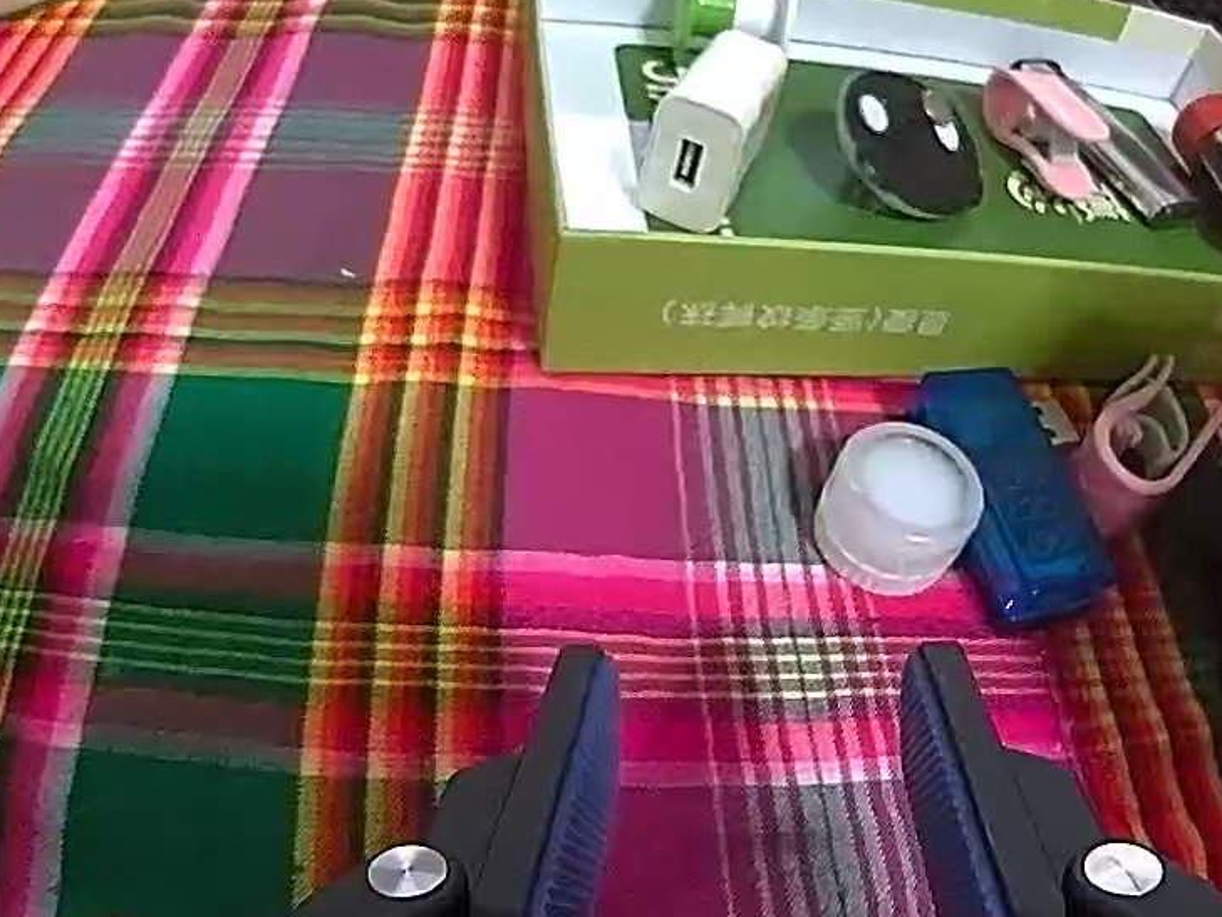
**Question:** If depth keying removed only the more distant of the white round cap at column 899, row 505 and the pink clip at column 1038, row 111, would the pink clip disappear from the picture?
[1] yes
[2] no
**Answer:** 1

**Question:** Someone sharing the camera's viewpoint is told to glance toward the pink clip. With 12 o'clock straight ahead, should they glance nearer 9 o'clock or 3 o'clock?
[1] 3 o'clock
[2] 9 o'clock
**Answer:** 1

